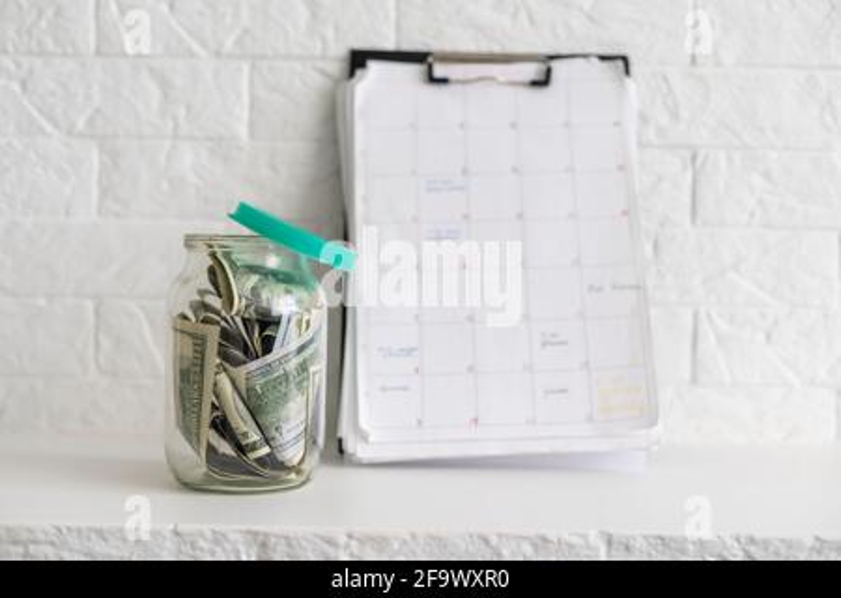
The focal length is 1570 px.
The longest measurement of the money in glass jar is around 16.5 cm.
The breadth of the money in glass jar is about 9.9 cm.
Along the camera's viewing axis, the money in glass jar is 100.5 cm out.
